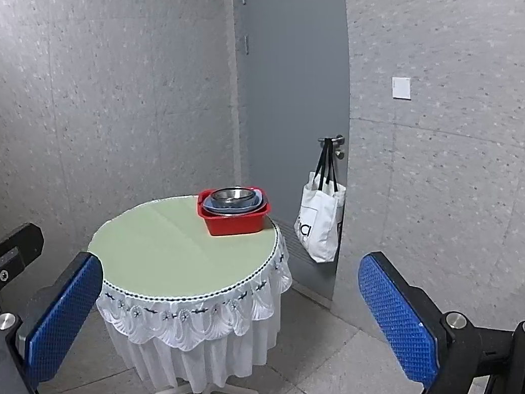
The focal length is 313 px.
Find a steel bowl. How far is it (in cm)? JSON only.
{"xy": [232, 195], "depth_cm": 100.3}
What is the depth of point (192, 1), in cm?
175.0
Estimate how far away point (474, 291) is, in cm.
94.7
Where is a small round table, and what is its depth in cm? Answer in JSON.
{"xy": [164, 251], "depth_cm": 85.4}
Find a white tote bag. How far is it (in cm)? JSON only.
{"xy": [320, 229], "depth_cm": 147.6}
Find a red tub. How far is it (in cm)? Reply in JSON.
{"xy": [235, 223], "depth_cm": 91.7}
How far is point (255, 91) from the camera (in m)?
1.94
